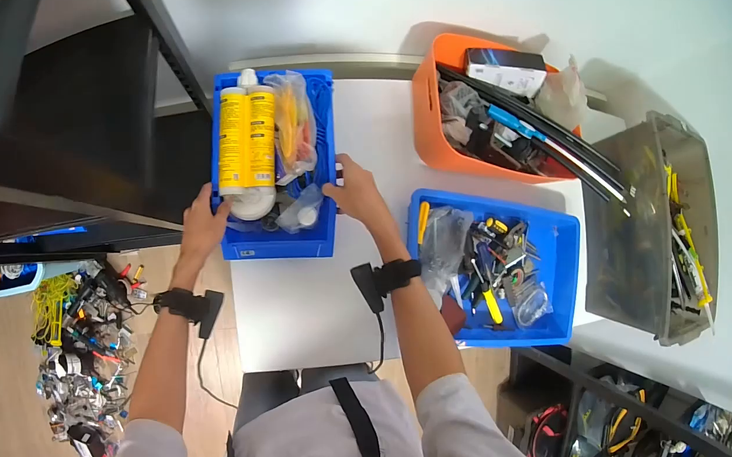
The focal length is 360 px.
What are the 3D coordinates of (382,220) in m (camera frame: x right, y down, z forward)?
(0.021, -0.011, 0.475)

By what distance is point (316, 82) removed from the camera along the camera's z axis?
55.4cm

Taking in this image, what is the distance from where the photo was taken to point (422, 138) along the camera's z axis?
692 millimetres

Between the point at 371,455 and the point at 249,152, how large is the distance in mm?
481

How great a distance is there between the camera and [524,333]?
771 mm

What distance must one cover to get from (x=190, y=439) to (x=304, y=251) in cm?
125.7

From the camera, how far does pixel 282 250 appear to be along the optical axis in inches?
24.94

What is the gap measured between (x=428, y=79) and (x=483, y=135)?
0.473 ft

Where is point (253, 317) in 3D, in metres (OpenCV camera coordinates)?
(-0.214, 0.170, 0.650)

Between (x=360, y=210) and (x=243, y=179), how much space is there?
0.192 m

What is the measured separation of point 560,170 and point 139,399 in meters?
0.914

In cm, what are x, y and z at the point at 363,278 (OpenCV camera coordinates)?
(-0.3, 7.1, 50.4)

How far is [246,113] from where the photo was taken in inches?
20.85

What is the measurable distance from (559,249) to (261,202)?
2.276 ft

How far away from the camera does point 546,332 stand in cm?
78.7

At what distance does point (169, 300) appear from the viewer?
1.323 ft

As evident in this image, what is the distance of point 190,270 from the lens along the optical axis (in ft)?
1.431

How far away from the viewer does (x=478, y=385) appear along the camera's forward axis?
1.589m
